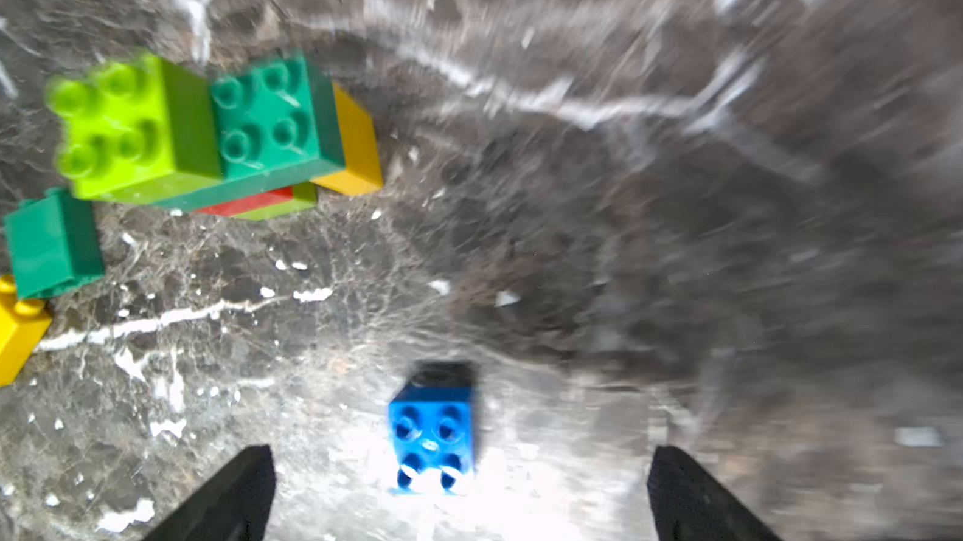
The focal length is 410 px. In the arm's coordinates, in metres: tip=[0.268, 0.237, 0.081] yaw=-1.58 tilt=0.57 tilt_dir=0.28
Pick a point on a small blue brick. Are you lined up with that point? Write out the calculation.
Small blue brick: pixel (432, 431)
Where the gripper would land: (493, 372)
Offset right in the image ≈ -0.021 m
Offset up in the image ≈ -0.015 m
Image right, in the arm's axes = (cos(yaw), sin(yaw)) = (cos(-1.58), sin(-1.58)) = (-0.009, -1.000)
Image up, in the arm's axes = (-sin(yaw), cos(yaw)) = (1.000, -0.009)
Move = offset right × image right + offset up × image up = -0.021 × (-0.009, -1.000) + (-0.015) × (1.000, -0.009) = (-0.015, 0.021) m
Target = tip + move = (0.268, 0.237) + (-0.015, 0.021) = (0.253, 0.258) m
Length of the move = √((-0.015)² + 0.021²) = 0.026 m
Lined up (within 0.02 m)? 0.026 ≥ 0.02, so no
